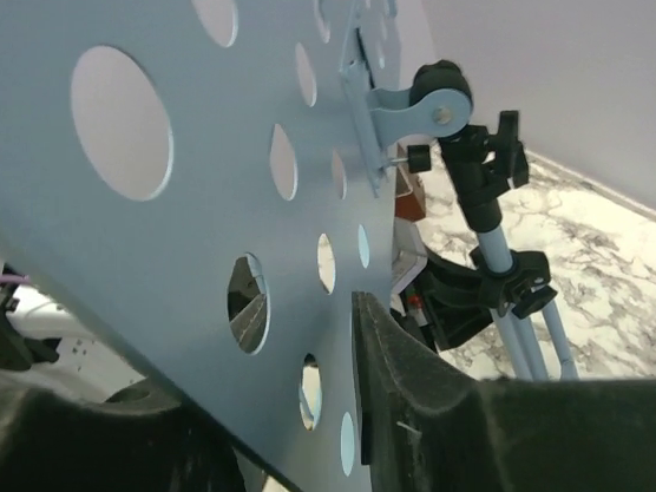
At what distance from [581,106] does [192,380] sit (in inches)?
30.47

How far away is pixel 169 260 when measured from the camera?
8.0cm

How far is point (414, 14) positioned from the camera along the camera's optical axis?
2.856 ft

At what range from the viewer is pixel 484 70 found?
33.10 inches

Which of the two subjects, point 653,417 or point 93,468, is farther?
point 93,468

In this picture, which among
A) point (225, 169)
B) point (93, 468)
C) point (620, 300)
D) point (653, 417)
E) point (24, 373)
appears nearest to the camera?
point (653, 417)

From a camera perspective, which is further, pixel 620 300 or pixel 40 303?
pixel 620 300

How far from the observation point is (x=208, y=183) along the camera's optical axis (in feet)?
0.315

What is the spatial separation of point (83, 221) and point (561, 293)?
71.2cm

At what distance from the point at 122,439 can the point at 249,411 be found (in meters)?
0.042

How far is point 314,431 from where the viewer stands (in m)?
0.127

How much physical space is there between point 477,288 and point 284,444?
1.020 ft

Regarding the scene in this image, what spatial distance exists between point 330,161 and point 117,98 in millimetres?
647

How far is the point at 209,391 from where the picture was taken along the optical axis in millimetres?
84

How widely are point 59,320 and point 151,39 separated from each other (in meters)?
0.417

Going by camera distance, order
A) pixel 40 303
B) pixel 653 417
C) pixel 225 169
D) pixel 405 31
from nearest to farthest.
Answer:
pixel 653 417
pixel 225 169
pixel 40 303
pixel 405 31

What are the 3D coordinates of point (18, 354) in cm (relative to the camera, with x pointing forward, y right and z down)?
(44.5, -29.6, 10.4)

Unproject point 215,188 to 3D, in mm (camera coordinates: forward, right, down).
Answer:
(98, -24, -12)

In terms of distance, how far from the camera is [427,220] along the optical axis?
859 millimetres

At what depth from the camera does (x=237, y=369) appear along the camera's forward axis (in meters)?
0.095

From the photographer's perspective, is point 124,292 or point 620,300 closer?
point 124,292

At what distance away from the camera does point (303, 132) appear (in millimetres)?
158

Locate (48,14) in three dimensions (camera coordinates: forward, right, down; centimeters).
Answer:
(6.3, -3.8, -3.2)
